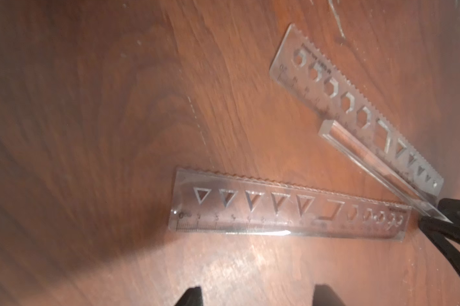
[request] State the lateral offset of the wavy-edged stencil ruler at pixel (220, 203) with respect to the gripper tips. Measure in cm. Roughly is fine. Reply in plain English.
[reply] The TCP must translate sideways to align with the wavy-edged stencil ruler at pixel (220, 203), by 2 centimeters left.
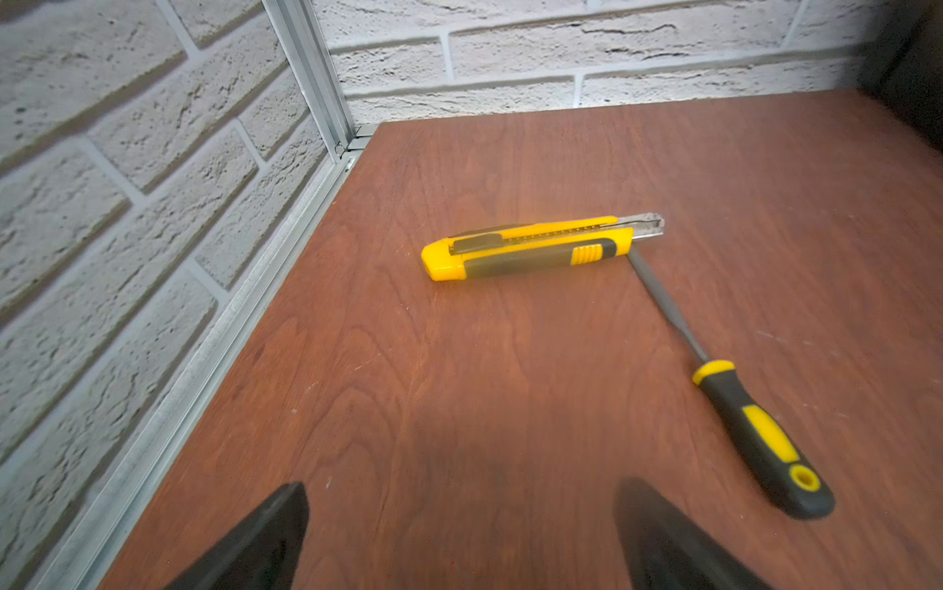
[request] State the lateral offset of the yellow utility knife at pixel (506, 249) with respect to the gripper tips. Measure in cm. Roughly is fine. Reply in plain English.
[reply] The TCP must translate sideways to align with the yellow utility knife at pixel (506, 249), by 3 centimeters right.
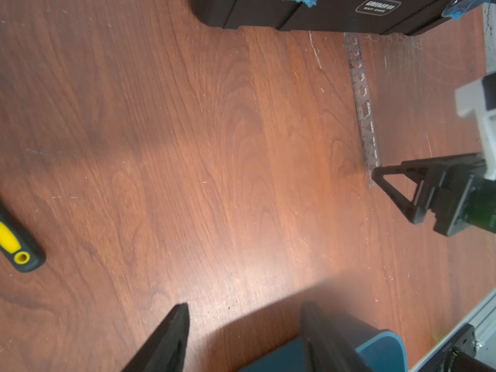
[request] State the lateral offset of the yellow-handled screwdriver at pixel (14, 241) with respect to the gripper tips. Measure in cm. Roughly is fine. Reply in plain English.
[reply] The TCP must translate sideways to align with the yellow-handled screwdriver at pixel (14, 241), by 17 centimeters left.
